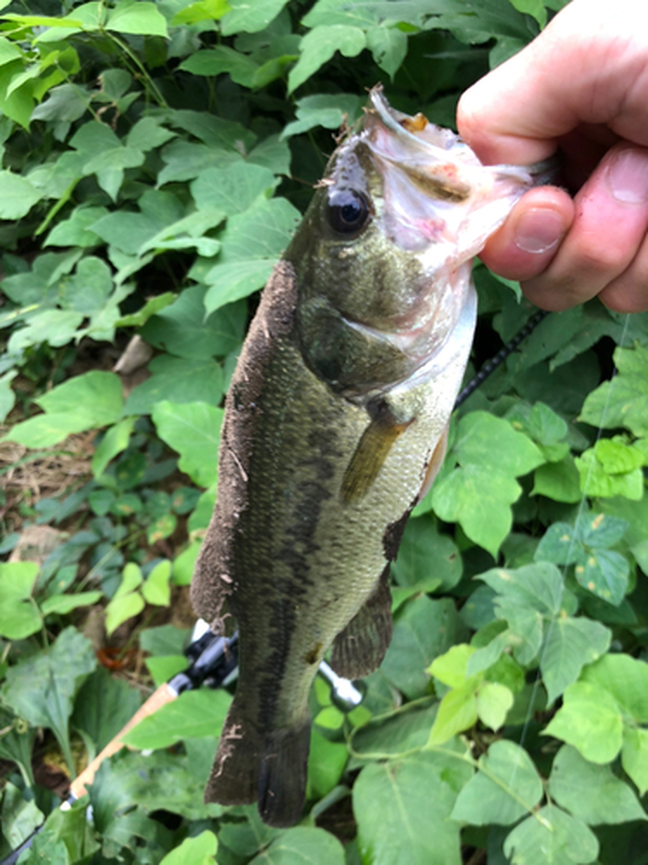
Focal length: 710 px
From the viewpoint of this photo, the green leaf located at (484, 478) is 345mm away.
